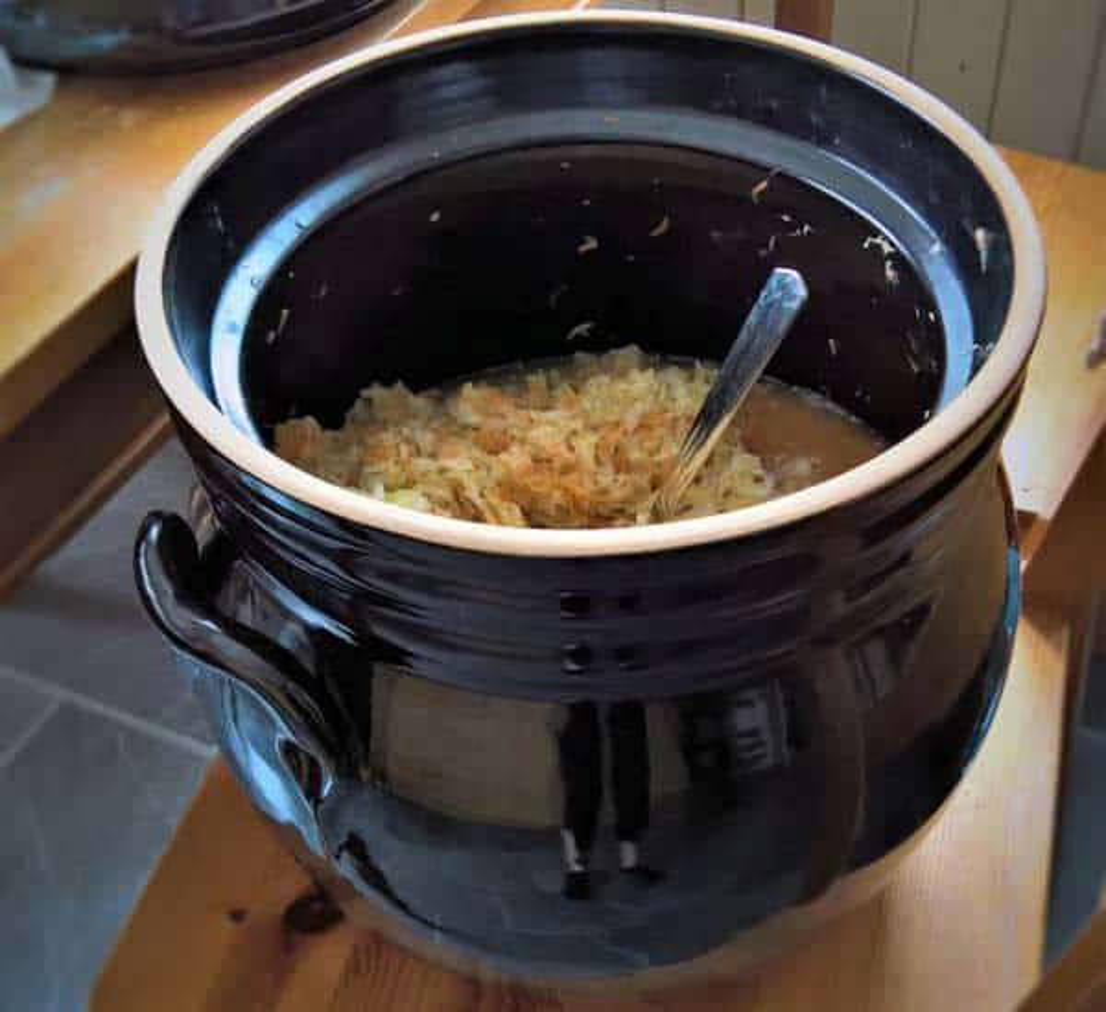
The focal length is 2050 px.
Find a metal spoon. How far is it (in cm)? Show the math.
Position in the image: (734, 380)
Edges: (657, 518), (797, 271)
Apparent size = sqrt((797 - 657)**2 + (518 - 271)**2) = 284 px
True size ~ 10.2 cm
Distance from the camera = focal length * true size / apparent size = 2050 * 10.2 / 284 = 73.6 cm
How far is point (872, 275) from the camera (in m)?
0.749
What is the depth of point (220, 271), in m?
0.699
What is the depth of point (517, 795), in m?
0.621
